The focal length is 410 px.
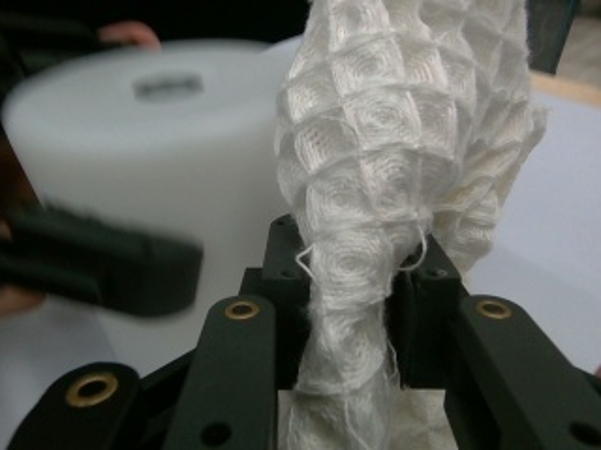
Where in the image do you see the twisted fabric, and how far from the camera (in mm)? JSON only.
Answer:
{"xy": [355, 282], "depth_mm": 74}

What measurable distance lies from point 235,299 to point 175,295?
0.03m

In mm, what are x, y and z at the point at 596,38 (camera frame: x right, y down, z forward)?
(1782, -1126, 2391)

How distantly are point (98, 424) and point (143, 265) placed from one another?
0.04 meters

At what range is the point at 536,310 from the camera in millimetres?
198

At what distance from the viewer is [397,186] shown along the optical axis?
73 millimetres

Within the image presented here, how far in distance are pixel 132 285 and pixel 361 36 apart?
73 mm

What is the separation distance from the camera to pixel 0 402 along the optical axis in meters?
0.19

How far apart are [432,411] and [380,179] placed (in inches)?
2.22

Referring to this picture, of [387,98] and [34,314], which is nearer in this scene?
[387,98]

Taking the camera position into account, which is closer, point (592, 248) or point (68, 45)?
point (68, 45)

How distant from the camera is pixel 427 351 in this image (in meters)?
0.08

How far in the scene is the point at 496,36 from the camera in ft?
0.26

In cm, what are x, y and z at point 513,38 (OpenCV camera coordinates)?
(4.4, -3.8, 8.2)

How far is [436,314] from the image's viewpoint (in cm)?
7.6

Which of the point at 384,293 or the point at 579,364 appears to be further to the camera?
the point at 579,364

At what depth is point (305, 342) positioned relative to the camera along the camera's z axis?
0.262ft

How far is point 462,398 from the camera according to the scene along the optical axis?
71 millimetres
